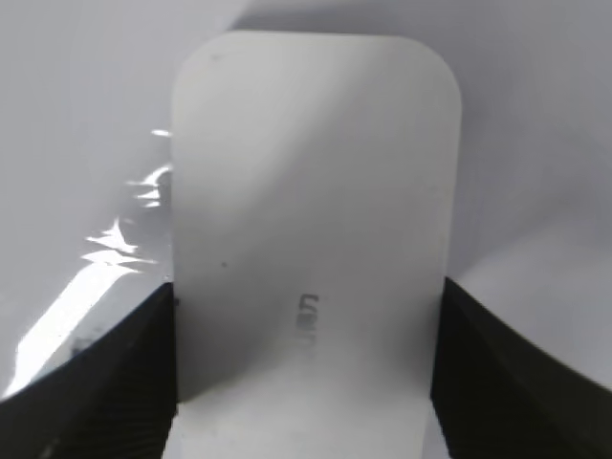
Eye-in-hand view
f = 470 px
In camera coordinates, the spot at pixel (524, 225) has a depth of 0.14 m.
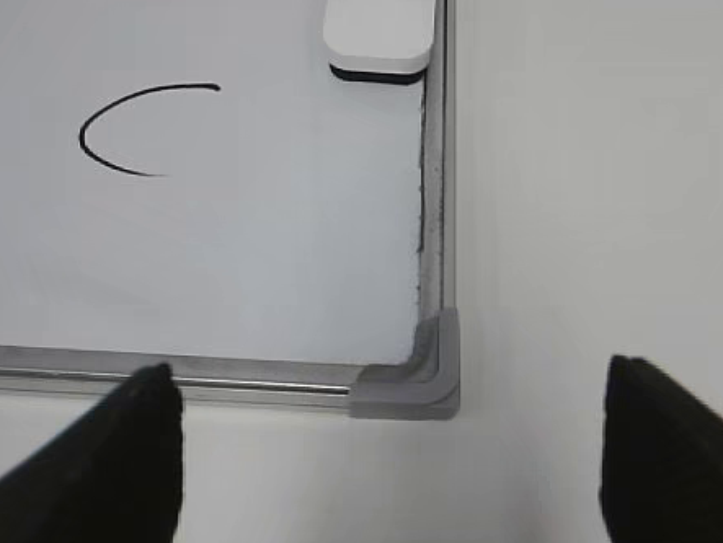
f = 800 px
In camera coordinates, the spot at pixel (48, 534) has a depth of 0.08 m.
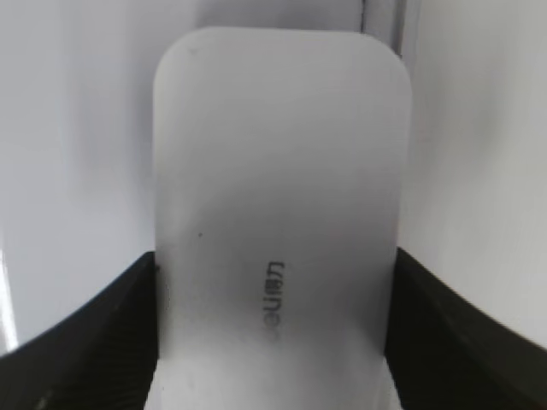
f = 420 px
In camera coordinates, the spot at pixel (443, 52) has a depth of 0.15 m.
